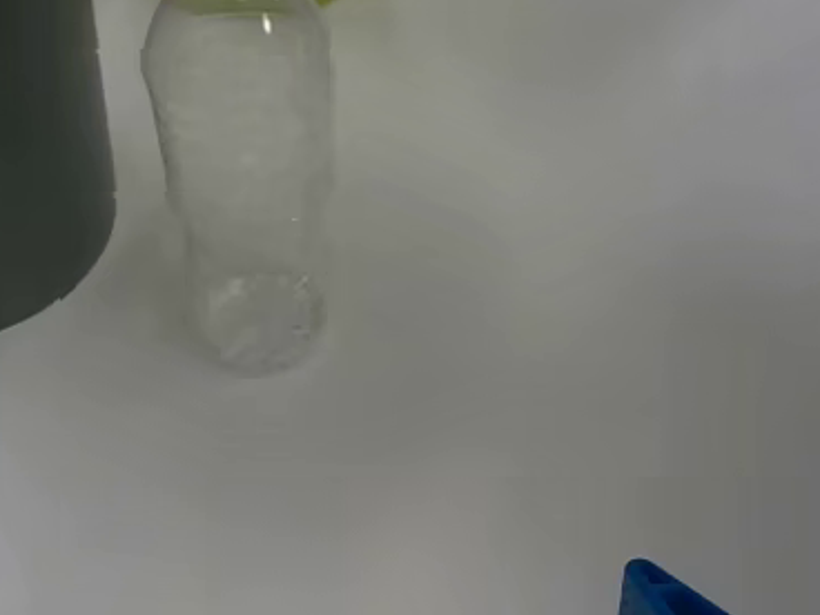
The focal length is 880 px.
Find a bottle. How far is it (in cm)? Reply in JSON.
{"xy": [237, 74], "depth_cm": 26.9}
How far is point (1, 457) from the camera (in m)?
0.38
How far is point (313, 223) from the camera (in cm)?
33.6
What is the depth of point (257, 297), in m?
0.36
